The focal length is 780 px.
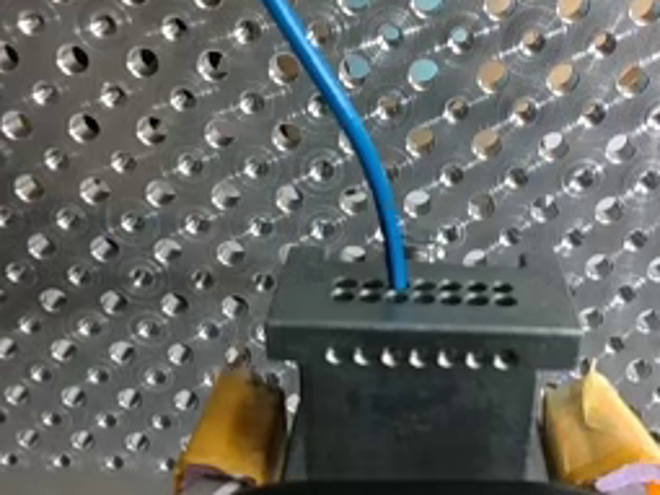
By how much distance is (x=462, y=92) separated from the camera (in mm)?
228

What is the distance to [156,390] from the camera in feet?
0.938

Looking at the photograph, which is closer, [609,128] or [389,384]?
[389,384]

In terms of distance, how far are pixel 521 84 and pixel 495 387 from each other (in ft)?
0.449

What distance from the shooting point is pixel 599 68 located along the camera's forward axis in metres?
0.221

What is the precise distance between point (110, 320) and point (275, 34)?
11.4 cm

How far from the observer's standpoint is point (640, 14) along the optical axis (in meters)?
0.214

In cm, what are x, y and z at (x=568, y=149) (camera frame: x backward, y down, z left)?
(-23.2, -3.0, -7.2)

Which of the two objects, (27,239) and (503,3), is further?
(27,239)

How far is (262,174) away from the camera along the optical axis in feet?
0.808

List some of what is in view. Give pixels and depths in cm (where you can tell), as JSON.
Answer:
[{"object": "connector", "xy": [423, 345], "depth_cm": 10.9}, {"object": "blue cable", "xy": [337, 112]}]

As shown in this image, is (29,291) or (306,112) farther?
(29,291)

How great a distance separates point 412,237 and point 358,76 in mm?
54

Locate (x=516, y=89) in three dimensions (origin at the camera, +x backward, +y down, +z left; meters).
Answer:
(-0.226, -0.046, -0.054)

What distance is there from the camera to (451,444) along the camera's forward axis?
116mm

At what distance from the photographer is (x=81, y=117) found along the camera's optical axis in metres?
0.245

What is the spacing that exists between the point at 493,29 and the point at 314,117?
0.189 feet

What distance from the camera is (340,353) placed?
0.364 ft
